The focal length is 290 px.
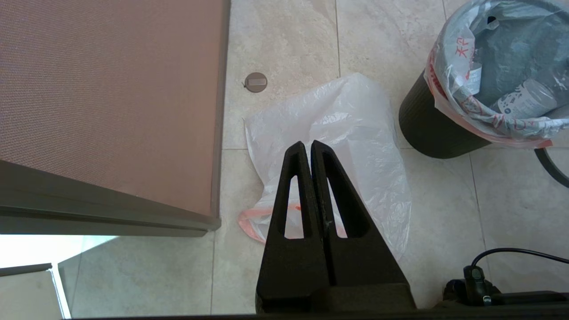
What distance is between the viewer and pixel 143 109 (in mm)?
340

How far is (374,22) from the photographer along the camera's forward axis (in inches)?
32.79

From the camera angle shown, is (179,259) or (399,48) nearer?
(179,259)

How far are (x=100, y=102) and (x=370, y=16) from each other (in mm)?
805

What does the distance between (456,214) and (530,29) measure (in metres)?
0.39

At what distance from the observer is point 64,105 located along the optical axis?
0.22m

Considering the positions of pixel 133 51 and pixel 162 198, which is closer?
pixel 133 51

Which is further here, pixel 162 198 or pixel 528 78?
pixel 528 78

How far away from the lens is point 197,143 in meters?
0.54

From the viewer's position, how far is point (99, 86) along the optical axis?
26.0cm

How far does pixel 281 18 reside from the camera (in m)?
0.82

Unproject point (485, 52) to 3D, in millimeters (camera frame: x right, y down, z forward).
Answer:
(406, -226, 574)

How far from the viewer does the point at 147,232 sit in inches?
15.02

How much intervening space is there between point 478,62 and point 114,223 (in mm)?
691

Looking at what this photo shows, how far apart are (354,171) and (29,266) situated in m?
0.70

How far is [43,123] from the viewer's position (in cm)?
19.9

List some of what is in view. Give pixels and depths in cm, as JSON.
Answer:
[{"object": "black bin", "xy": [429, 129], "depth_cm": 60.9}]

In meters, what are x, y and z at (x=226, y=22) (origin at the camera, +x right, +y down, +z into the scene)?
(-0.150, -0.392, 0.792)
